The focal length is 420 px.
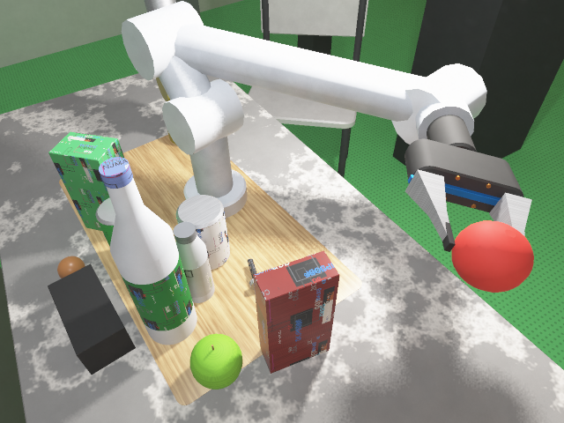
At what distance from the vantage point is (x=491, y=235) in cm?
37.8

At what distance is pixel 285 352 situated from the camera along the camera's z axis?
54.5 centimetres

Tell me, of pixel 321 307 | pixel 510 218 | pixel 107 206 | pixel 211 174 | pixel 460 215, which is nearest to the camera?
pixel 510 218

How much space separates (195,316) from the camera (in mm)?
616

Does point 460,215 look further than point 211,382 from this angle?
Yes

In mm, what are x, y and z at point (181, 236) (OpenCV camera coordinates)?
(-134, 34, 557)

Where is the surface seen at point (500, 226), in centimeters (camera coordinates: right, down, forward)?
(19.2, 1.4, 38.7)

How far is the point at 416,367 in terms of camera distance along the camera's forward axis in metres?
0.580

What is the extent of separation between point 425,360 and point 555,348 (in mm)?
1109

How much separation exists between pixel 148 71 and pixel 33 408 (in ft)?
1.648

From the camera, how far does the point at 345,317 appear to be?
63.3 centimetres

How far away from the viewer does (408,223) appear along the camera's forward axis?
5.972 ft

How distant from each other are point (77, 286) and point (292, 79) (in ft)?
1.438

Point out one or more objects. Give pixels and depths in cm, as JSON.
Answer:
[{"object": "ball", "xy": [70, 266], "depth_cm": 65.3}, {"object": "box", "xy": [90, 319], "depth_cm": 56.3}, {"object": "bottle", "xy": [194, 262], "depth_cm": 58.1}]

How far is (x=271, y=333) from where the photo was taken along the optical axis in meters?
0.498

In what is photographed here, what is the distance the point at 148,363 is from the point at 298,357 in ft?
0.691

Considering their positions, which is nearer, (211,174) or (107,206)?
(107,206)

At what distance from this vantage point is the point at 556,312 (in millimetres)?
1520
